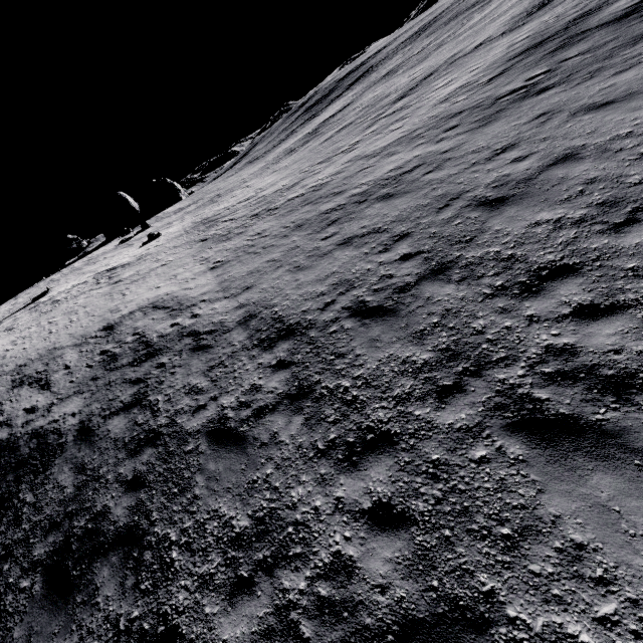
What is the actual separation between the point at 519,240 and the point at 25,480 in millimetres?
14095

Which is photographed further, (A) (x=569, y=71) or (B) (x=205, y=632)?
(A) (x=569, y=71)

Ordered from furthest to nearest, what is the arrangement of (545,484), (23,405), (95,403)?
(23,405) > (95,403) > (545,484)

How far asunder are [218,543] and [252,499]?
31.2 inches

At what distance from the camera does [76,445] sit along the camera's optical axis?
9.33m

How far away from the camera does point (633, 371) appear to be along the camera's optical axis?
12.7 ft

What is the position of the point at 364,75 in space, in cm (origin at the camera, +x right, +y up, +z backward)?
(744, 4281, -5603)

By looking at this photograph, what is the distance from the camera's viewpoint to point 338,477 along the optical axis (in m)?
4.96

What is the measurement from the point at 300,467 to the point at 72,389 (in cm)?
1106

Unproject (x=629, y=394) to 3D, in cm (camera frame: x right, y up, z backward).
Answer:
(358, -85, -374)

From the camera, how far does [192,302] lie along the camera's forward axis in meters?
13.3

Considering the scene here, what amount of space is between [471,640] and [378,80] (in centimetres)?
5258

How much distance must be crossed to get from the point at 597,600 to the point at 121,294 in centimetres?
2138

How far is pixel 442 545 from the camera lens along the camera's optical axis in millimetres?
3717

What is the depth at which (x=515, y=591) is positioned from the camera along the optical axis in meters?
3.16

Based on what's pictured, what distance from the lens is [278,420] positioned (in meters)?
6.41

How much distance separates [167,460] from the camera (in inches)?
281

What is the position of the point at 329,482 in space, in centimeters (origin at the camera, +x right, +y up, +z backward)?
(12, -250, -498)

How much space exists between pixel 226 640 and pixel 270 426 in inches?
119

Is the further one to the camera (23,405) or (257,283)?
(23,405)

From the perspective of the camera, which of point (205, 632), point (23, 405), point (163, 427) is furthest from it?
point (23, 405)

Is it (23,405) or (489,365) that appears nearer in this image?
(489,365)

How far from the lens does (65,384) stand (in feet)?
41.0
